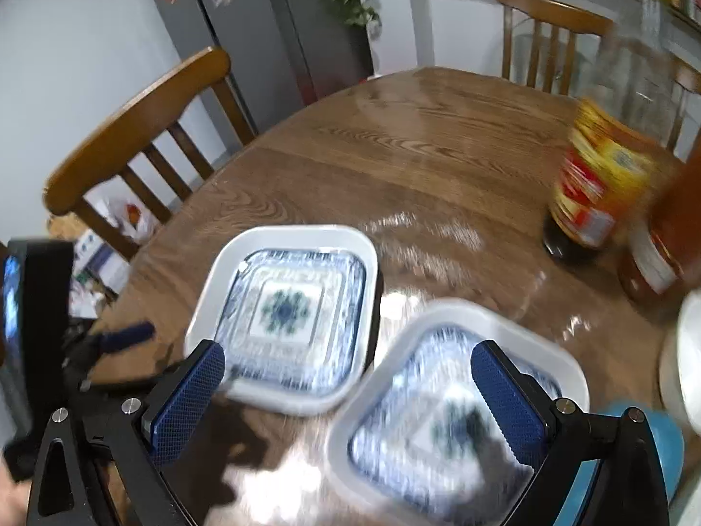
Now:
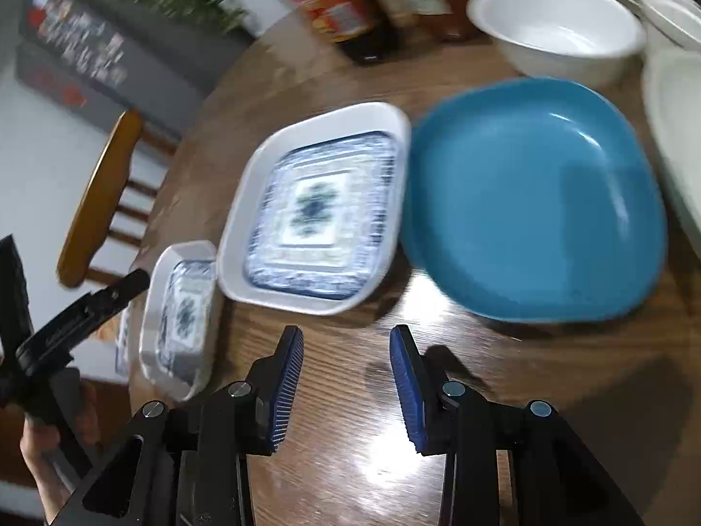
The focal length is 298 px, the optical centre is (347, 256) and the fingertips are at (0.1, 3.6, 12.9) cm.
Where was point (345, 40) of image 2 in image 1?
[570, 237]
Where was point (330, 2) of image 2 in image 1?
[603, 206]
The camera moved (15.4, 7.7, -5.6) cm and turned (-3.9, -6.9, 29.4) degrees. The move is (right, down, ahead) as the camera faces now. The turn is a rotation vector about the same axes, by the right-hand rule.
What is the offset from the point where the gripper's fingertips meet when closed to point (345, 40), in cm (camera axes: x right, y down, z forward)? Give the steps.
In image 1: (570, 237)
Lens distortion: too large to triangulate
Estimated depth ≈ 20.7 cm
Right of the camera ≈ -0.2 cm
Down from the camera ≈ -18.6 cm
Offset = (right, down, depth) − fingertips = (-0.2, -18.6, 20.7) − (0.1, 3.6, 12.9) = (-0.3, -22.2, 7.8) cm
Between the fingers? no
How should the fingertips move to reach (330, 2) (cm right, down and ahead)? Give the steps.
In image 1: (603, 206)
Lens distortion: too large to triangulate
Estimated depth ≈ 16.9 cm
Right of the camera ≈ -1.3 cm
Down from the camera ≈ -19.7 cm
Offset = (right, down, depth) − fingertips = (-1.3, -19.7, 16.9) − (0.1, 3.6, 12.9) = (-1.4, -23.3, 4.0) cm
Between the fingers? no
